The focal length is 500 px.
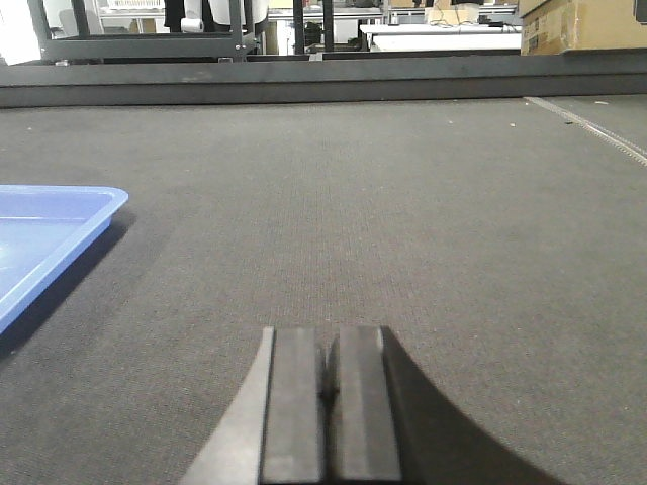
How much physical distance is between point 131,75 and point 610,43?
0.965m

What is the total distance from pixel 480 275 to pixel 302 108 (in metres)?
0.678

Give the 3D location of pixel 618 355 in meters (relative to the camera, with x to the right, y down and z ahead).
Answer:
(0.180, 0.079, 0.308)

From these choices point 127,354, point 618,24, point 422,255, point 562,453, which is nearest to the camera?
point 562,453

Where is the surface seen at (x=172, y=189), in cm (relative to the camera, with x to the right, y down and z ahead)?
(-18.0, -4.4, 60.1)

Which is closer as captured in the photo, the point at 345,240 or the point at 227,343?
the point at 227,343

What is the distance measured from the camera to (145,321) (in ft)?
1.157

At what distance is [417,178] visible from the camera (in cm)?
61.1

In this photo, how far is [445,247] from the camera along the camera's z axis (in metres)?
0.446

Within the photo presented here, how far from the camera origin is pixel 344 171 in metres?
0.639

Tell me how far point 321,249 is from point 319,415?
0.365 m

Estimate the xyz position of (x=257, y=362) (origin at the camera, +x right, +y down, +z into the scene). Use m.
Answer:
(-0.013, 0.027, 0.099)

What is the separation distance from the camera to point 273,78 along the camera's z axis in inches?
40.39

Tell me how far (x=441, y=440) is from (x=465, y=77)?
3.447 feet

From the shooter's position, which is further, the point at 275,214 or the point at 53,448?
the point at 275,214

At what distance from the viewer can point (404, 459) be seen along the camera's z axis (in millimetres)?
73

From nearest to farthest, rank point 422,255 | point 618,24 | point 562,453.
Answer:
point 562,453 → point 422,255 → point 618,24

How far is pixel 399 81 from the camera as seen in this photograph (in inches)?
40.37

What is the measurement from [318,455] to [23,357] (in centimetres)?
31.6

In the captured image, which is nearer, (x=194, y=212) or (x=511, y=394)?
(x=511, y=394)

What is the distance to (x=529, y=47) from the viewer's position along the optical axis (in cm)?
122.6

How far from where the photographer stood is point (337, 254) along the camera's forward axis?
17.36 inches

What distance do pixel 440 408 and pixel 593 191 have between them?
21.52 inches
